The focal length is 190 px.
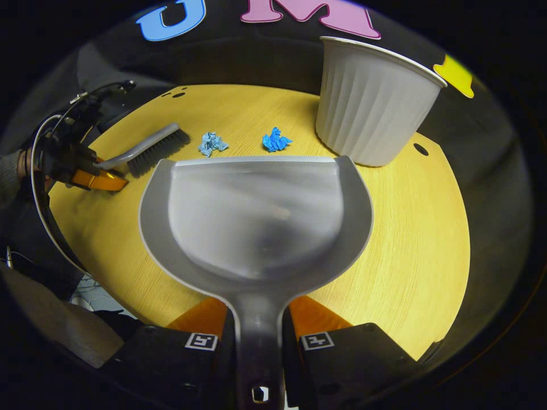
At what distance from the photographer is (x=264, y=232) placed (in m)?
0.17

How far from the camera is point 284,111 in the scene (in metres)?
0.46

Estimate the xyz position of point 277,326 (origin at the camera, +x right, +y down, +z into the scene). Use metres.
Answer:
(0.005, 0.081, 0.086)

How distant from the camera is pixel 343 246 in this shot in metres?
0.15

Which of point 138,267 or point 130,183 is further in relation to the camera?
point 130,183

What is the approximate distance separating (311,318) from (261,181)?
0.480 ft

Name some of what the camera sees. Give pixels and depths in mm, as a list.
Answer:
- broom [149, 150]: 314 mm
- dustpan [254, 222]: 172 mm

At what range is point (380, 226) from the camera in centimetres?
27.8

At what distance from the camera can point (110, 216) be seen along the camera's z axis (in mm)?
259

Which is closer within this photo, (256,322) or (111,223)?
(256,322)

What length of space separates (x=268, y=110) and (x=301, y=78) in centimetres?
20.3

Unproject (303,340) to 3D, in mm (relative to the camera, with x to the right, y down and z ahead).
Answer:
(17, 73, 63)

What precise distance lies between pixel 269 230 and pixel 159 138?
1.111ft

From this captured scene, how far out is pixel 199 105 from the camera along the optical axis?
0.50 m

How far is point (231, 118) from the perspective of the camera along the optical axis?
1.434ft

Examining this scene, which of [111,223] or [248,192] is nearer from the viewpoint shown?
[248,192]

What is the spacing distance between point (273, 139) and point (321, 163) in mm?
198

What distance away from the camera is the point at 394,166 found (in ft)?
1.21
